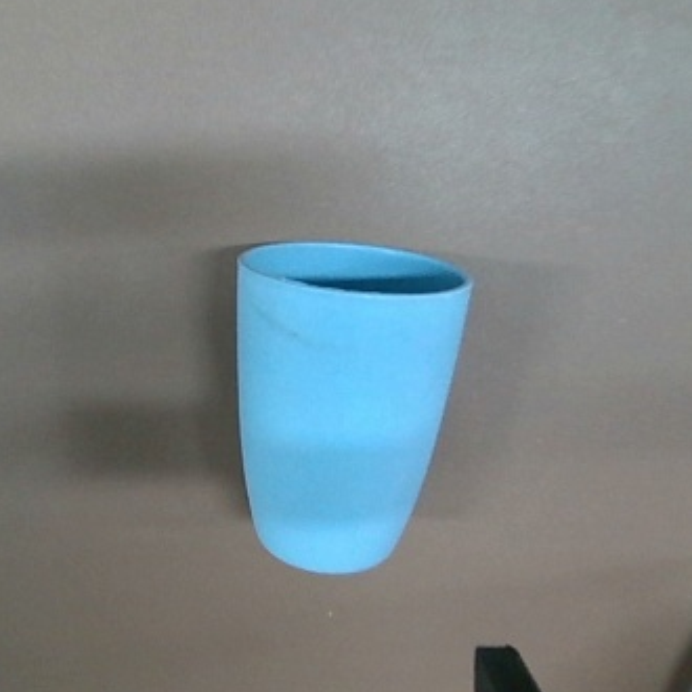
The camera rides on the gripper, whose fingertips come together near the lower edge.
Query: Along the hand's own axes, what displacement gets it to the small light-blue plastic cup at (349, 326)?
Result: Right: 2.9 cm / up: 6.2 cm / forward: 8.6 cm.
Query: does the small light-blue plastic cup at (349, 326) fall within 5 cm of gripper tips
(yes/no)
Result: No.
